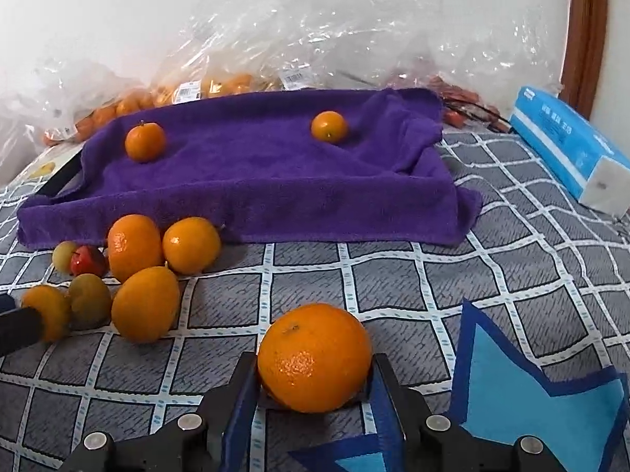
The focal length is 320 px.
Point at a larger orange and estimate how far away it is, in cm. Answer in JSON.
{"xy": [315, 354], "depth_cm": 10.2}
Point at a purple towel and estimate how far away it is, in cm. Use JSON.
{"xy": [242, 163], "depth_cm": 25.1}
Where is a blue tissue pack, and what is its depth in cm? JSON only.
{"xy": [538, 125], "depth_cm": 24.7}
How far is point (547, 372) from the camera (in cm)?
11.9
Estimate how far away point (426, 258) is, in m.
0.174
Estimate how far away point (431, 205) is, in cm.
17.0
